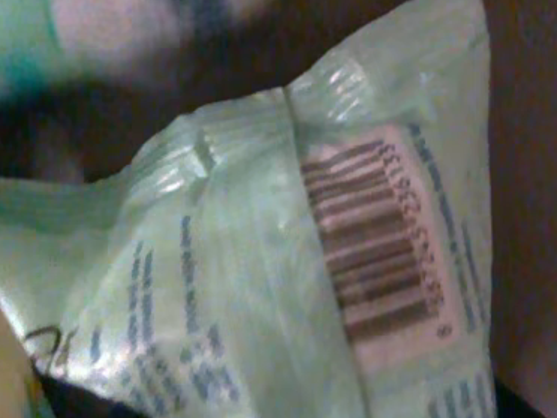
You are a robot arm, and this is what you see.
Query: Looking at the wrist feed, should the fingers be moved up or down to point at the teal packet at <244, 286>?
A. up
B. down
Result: A.
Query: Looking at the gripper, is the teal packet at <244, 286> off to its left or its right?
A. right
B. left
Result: B.
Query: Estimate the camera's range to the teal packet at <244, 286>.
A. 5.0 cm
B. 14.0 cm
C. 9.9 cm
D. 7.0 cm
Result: D.
